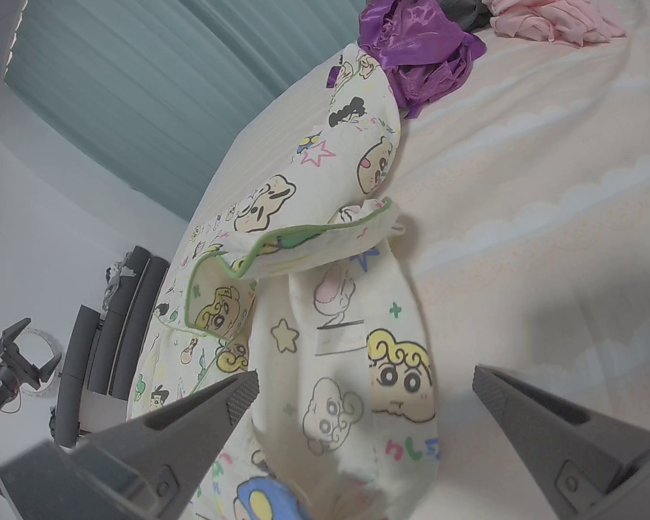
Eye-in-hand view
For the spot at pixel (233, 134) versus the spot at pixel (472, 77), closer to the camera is the spot at pixel (472, 77).
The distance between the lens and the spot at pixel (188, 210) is 81.5 inches.
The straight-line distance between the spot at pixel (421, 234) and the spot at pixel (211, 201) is 26.1 inches.
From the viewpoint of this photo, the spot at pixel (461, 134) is 5.8 inches away.
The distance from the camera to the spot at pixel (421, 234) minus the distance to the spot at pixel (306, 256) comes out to 0.9 inches.
